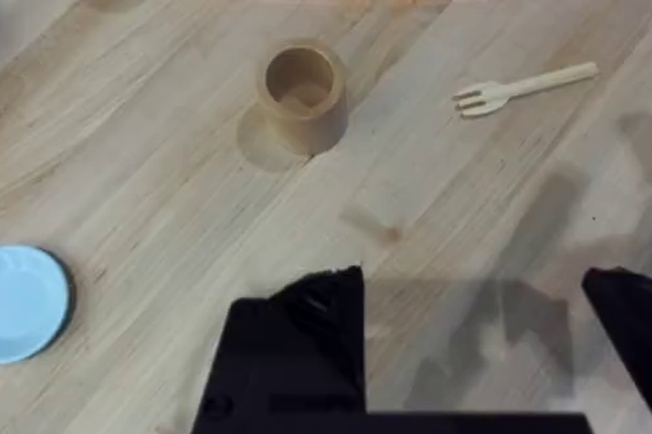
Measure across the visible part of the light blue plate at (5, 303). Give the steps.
Real size ~ 7.8 cm
Edges: (9, 246), (9, 362)
Apparent size = 362 - 246 = 116 px
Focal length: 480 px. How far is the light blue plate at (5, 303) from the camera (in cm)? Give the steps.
Depth = focal length * real size / apparent size = 480 * 7.8 / 116 = 32.3 cm
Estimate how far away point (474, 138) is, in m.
0.365
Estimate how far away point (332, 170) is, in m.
0.358
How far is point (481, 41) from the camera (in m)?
0.383
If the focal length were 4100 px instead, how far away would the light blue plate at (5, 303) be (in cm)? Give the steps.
Depth = focal length * real size / apparent size = 4100 * 7.8 / 116 = 275.7 cm
